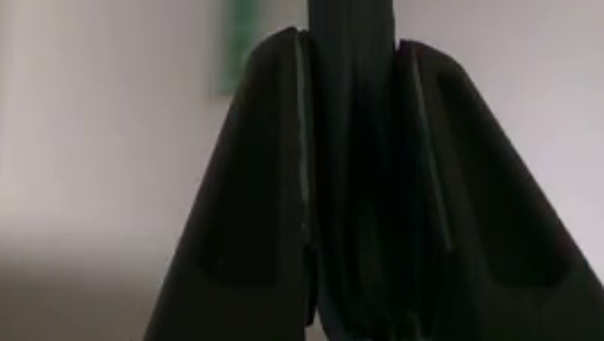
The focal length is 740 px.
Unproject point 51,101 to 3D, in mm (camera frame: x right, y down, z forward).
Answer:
(-104, -29, 304)

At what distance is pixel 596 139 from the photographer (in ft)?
1.079

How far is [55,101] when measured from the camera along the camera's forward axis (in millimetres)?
304

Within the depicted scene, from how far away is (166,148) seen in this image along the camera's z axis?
1.060 feet

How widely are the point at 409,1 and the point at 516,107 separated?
68 mm

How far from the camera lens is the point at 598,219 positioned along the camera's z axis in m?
0.334

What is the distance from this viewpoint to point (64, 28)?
29.4cm

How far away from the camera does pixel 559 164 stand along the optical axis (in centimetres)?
33.2

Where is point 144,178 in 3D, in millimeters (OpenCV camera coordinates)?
(-69, 3, 325)

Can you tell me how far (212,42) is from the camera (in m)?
0.314

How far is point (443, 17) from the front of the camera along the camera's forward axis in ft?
1.039

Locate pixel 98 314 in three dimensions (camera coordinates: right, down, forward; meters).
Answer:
(-0.087, 0.061, 0.323)

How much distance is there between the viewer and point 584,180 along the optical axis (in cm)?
33.2
